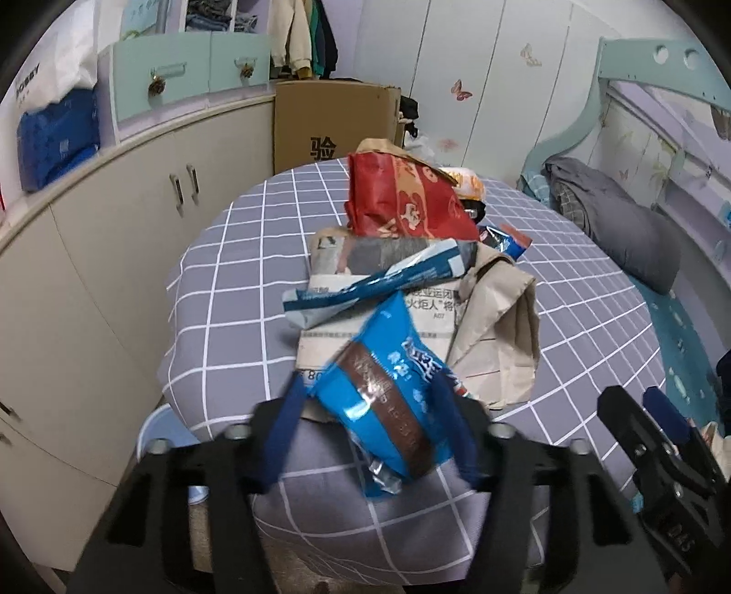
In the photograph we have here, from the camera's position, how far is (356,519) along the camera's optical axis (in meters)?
0.102

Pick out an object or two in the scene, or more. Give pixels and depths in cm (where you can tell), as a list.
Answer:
- light blue bin (158, 430): 50.0 cm
- grey checked cloth (238, 256): 22.1 cm
- newspaper (362, 316)
- beige paper bag (498, 329)
- blue snack wrapper (389, 393): 10.4 cm
- red bag (402, 201): 18.7 cm

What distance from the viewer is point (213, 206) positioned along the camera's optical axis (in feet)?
2.554

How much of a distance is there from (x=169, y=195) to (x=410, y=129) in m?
1.222

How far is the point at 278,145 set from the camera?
0.968m

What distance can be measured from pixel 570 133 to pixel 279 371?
1.923 metres

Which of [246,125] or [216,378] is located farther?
[246,125]

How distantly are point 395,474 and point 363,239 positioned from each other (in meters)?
0.132

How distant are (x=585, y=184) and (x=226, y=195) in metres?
1.599

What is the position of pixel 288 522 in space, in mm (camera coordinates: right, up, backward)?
(-37, -101, -98)

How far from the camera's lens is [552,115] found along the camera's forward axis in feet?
3.625

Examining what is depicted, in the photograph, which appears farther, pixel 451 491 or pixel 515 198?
pixel 515 198

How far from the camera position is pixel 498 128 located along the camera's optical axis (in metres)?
1.286

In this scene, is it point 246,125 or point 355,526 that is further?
point 246,125

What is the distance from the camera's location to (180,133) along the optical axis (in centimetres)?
51.6

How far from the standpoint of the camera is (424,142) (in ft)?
4.382

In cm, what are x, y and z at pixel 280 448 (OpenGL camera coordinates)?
(-2.7, -4.4, -7.6)

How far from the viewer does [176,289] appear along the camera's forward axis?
0.198 m
